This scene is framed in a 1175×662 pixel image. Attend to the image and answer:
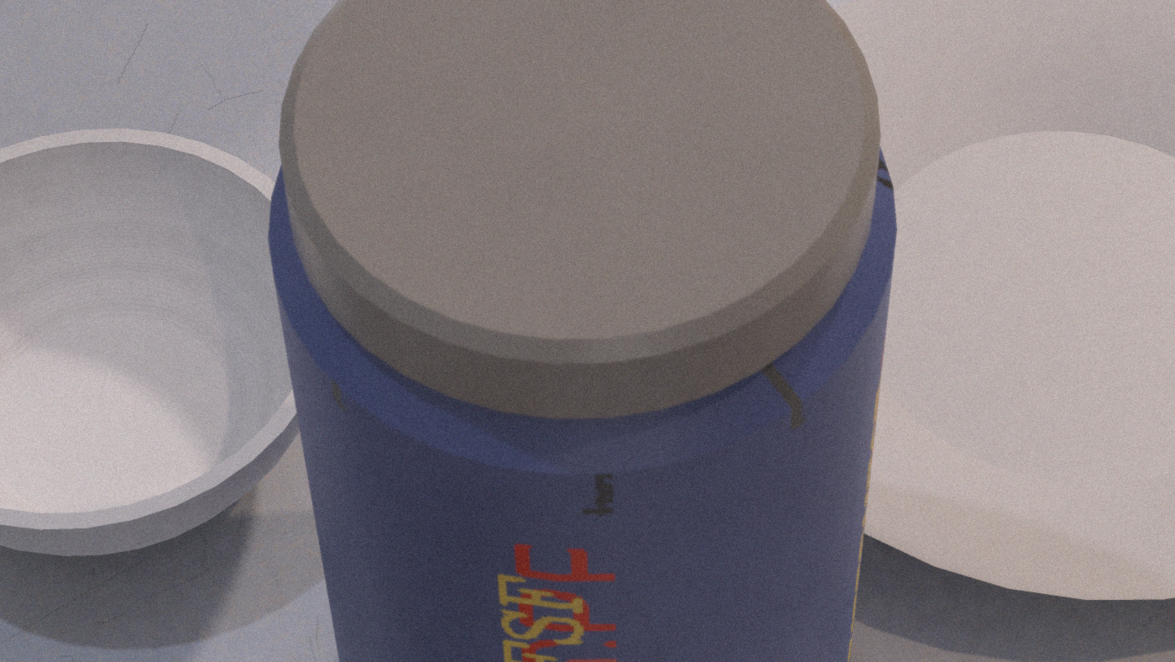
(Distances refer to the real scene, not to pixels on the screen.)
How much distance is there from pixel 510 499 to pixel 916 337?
0.562 feet

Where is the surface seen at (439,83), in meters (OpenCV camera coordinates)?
(-0.018, -0.030, 0.355)

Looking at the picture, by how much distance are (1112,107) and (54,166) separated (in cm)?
19.2

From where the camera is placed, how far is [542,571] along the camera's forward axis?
1.191 ft

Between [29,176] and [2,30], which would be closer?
[29,176]

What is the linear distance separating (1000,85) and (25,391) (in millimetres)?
185

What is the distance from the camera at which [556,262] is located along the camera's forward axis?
33.8 cm

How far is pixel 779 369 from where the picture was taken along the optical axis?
1.145 feet

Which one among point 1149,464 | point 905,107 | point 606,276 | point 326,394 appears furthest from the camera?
point 905,107

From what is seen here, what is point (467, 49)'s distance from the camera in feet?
1.176

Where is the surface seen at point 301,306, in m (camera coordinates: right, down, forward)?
(-0.035, -0.003, 0.358)

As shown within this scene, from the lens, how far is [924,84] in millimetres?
534

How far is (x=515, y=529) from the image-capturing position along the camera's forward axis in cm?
35.6

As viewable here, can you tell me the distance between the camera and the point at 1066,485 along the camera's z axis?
1.601ft

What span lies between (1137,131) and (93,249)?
0.626ft

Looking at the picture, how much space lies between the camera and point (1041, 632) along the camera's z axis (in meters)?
0.476

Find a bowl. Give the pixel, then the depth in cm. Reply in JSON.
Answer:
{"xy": [133, 339], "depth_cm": 51.0}

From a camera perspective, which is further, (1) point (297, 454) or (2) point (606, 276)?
(1) point (297, 454)
